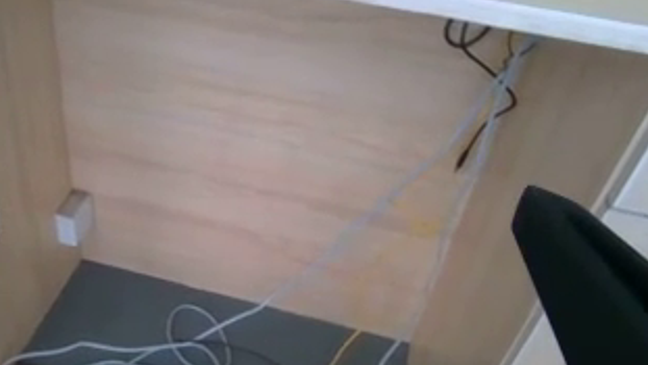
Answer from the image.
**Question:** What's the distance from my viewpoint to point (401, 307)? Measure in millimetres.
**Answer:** 1411 millimetres from the camera.

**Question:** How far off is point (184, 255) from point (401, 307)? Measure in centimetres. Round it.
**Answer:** Estimated: 46 centimetres.

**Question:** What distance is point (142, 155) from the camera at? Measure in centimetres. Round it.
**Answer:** Somewhere near 127 centimetres.

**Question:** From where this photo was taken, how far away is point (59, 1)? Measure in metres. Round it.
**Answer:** I'd estimate 1.08 metres.

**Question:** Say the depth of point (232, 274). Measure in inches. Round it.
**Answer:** It's about 57 inches away.

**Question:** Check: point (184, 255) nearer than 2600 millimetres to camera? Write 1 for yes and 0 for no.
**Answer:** 1

